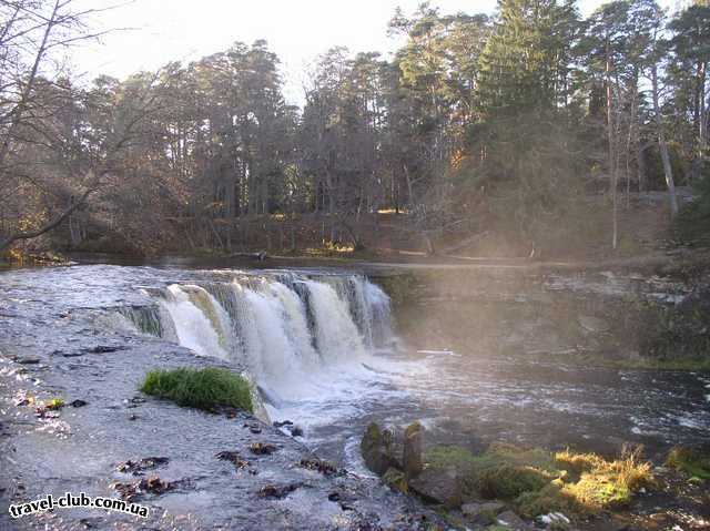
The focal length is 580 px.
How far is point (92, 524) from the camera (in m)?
3.89
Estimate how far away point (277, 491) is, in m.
4.52
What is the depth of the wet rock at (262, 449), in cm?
535.2
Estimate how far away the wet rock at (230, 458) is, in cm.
507.4
